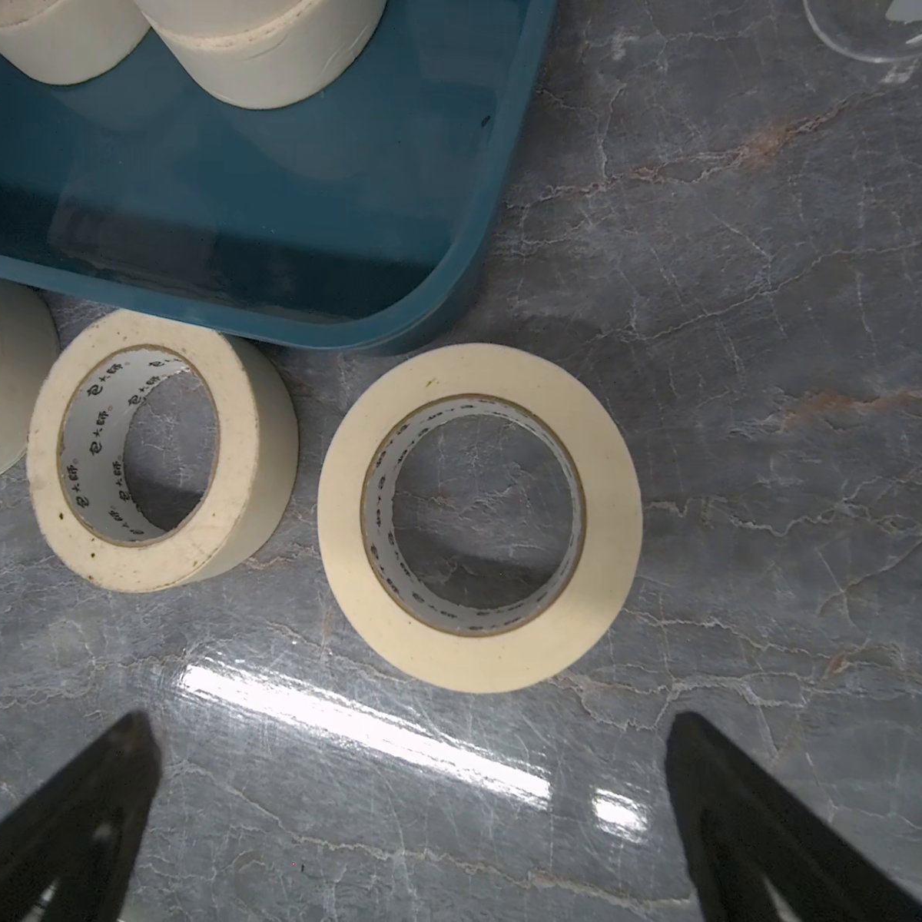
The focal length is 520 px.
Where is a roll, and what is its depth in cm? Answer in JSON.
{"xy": [464, 648], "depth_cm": 18.0}
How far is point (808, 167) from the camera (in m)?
0.200
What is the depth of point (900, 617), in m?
0.181
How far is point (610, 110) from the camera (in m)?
0.219
